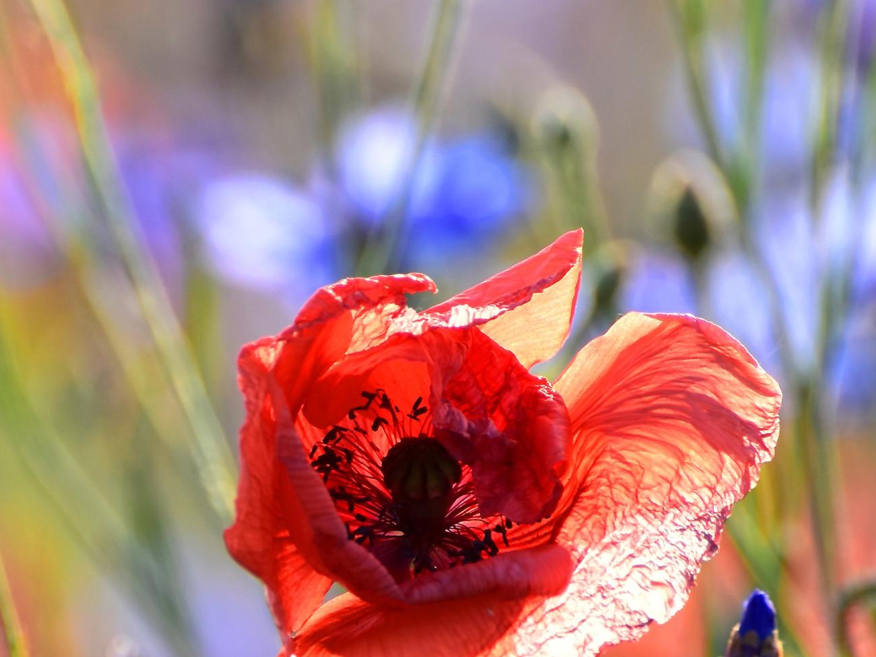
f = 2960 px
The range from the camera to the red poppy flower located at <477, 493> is 0.302 metres.
